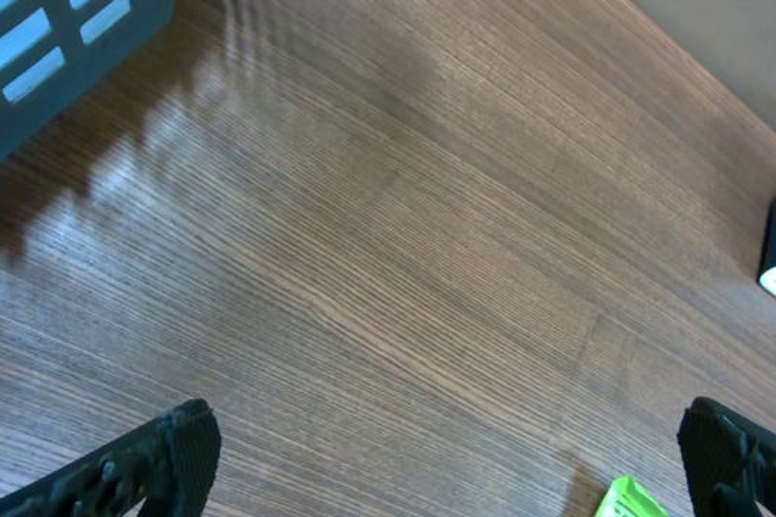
Q: From the wrist camera, does the green packet at (625,493) show up left or right of the gripper?
A: Right
Q: According to the camera on the gripper, do we move up or down to point at the green packet at (625,493)?
A: Down
Q: The green packet at (625,493) — how far ahead of the fingertips along the approach axis? No need to be exact.
A: About 11 centimetres
